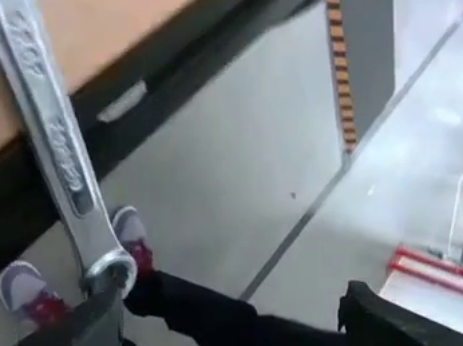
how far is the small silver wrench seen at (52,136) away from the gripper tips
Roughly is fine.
Approximately 0.06 metres
